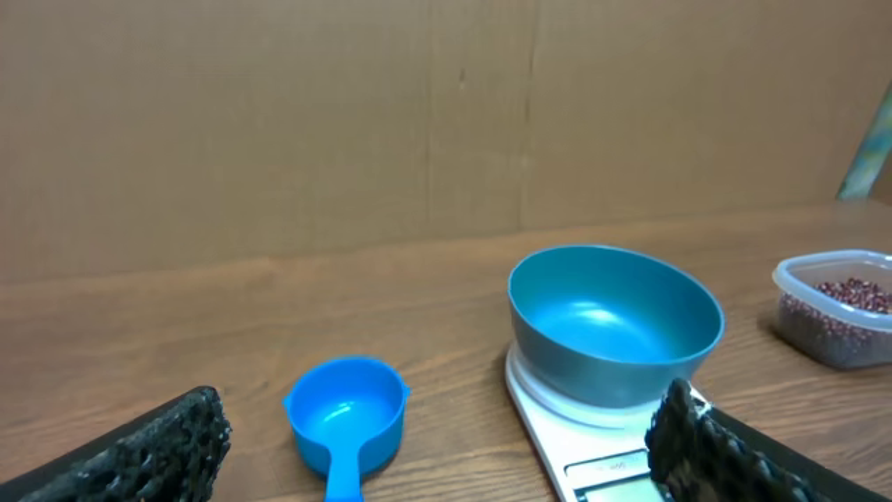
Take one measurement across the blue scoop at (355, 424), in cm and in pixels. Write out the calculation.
Actual span ≈ 9.3 cm
Endpoints: (325, 363), (378, 469)
Span in the image = √((378 − 325)² + (469 − 363)²) = 119 px
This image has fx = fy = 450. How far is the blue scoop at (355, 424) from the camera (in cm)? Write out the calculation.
Distance = focal length × actual span ÷ span in the image = 450 × 9.3 ÷ 119 = 35.2 cm
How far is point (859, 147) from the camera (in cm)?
83.5
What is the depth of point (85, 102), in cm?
50.3
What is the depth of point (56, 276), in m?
0.572
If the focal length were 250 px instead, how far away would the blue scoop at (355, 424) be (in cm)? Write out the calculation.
Distance = focal length × actual span ÷ span in the image = 250 × 9.3 ÷ 119 = 19.5 cm
